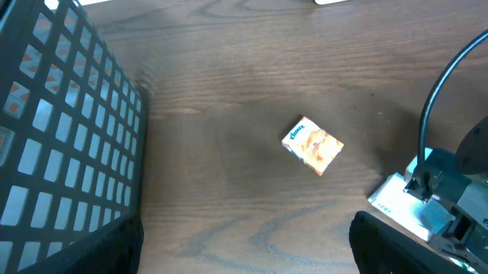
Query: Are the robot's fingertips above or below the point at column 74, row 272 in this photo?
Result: above
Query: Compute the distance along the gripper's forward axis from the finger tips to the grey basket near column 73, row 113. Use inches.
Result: 6.0
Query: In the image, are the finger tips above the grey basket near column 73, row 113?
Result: no
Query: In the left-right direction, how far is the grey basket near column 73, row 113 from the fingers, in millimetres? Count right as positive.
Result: -166
